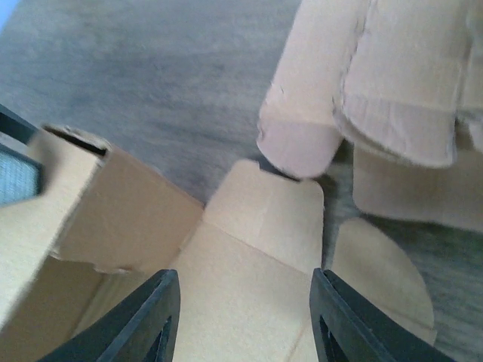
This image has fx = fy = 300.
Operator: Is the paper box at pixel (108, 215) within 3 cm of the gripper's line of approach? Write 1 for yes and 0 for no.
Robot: 0
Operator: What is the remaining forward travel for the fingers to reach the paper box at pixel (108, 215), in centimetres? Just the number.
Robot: 4
